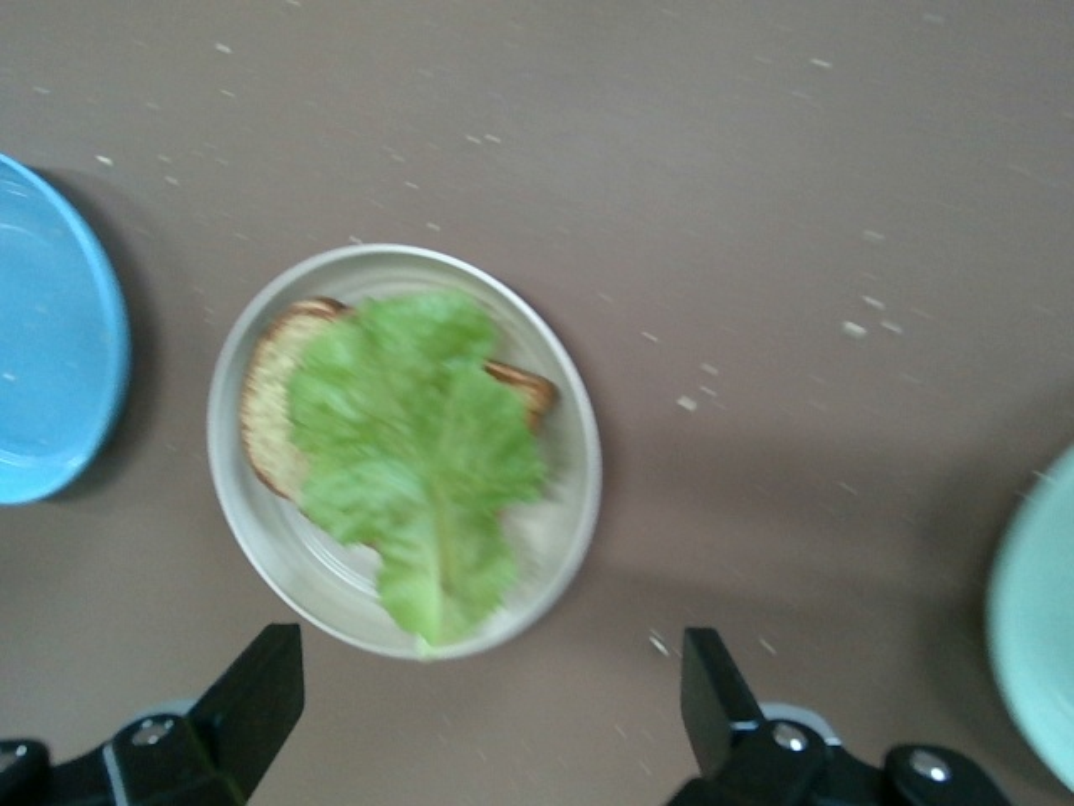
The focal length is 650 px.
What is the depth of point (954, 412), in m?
0.266
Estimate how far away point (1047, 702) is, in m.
0.258
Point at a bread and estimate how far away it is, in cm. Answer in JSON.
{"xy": [277, 462], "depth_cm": 32.6}
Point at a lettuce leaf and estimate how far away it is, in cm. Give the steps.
Pixel: (420, 445)
Opposite edges: (362, 307), (470, 632)
Size in pixels = √((470 - 362)² + (632 - 307)²) = 342 px
Real size ≈ 16.0 cm
Depth = focal length · real size / size in pixels = 650 · 16.0 / 342 = 30.4 cm
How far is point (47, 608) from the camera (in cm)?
40.9
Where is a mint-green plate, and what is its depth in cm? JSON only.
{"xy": [1031, 595], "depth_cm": 25.6}
